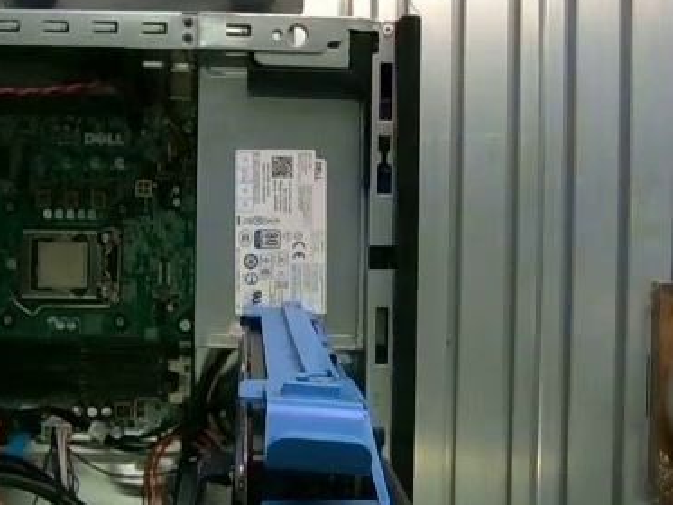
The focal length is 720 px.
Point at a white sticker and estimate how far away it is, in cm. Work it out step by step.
Position in the image: (280, 184)
Edge pixels: (235, 231), (325, 231)
Apparent size = 325 - 235 = 90 px
Actual size: about 4.2 cm
Depth = focal length * actual size / apparent size = 720 * 4.2 / 90 = 33.6 cm
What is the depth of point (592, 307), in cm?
49.8
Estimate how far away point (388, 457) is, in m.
0.323
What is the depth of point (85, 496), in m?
0.470
